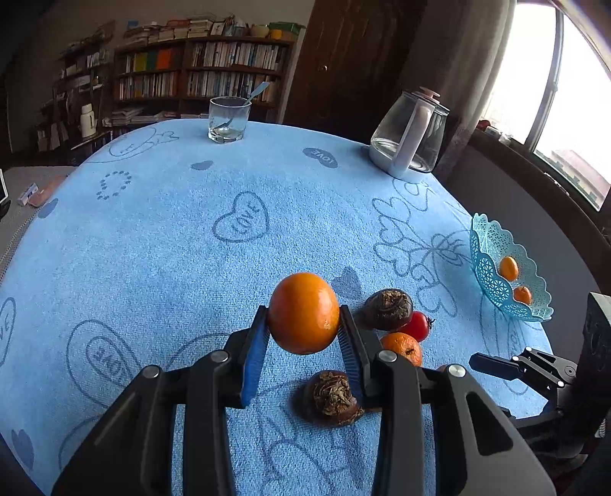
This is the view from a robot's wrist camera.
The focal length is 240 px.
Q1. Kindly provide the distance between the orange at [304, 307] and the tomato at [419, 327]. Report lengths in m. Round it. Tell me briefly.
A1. Somewhere around 0.13 m.

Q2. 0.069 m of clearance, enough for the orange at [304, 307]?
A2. yes

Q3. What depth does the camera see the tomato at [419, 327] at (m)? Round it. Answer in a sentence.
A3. Its depth is about 0.17 m.

